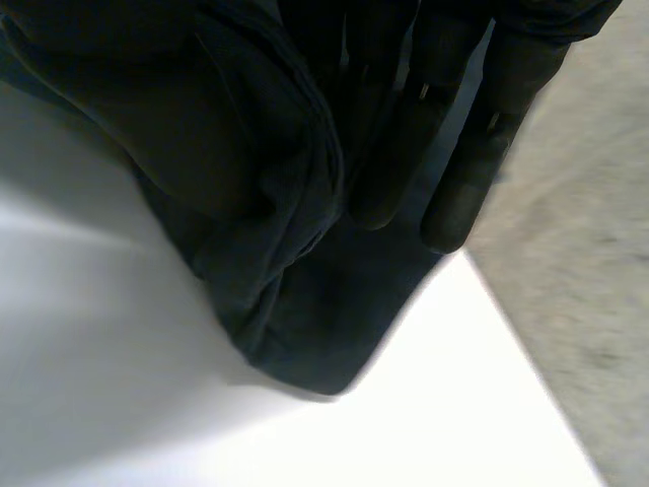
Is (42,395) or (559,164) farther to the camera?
(559,164)

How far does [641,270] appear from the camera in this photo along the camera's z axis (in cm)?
45.4

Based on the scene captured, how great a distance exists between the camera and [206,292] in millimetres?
225

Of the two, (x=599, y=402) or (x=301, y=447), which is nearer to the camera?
(x=301, y=447)

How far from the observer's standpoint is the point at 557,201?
524 mm

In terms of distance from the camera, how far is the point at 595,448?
45.3 centimetres

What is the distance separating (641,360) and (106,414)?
528 millimetres

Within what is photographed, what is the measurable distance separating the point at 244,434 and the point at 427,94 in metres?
0.177

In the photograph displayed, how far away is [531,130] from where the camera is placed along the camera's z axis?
0.560m

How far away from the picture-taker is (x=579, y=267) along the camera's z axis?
19.47 inches

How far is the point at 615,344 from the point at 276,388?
438 mm

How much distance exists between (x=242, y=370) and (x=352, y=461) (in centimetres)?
8.4

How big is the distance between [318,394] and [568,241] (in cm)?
43.3

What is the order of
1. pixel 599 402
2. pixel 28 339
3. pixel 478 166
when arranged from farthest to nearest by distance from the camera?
pixel 599 402 > pixel 28 339 > pixel 478 166

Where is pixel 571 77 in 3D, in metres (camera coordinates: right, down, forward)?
(0.339, -0.220, 0.536)

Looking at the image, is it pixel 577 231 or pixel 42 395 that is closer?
pixel 42 395

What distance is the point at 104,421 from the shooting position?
0.553ft

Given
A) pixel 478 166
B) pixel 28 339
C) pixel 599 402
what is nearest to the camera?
pixel 478 166

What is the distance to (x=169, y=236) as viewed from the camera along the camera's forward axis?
229mm

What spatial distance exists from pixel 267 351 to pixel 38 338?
104 mm

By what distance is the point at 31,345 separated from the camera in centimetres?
16.6

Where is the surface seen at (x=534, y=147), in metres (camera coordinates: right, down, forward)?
(0.298, -0.129, 0.553)

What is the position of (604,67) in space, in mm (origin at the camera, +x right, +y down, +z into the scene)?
(368, -224, 512)
